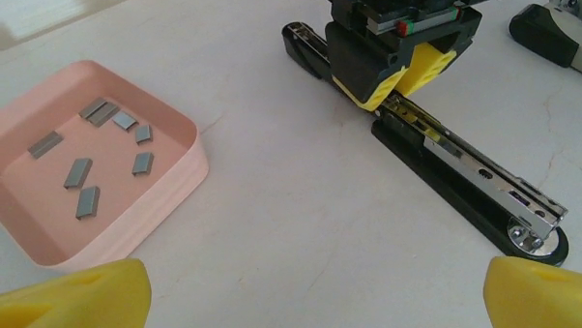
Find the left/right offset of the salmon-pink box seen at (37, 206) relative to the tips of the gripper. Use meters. left: 0.220 meters
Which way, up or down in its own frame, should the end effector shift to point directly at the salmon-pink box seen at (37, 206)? down
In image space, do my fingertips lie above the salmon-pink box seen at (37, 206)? no
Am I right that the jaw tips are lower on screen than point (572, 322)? no
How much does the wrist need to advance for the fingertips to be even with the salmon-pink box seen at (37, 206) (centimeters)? 17.5 centimeters
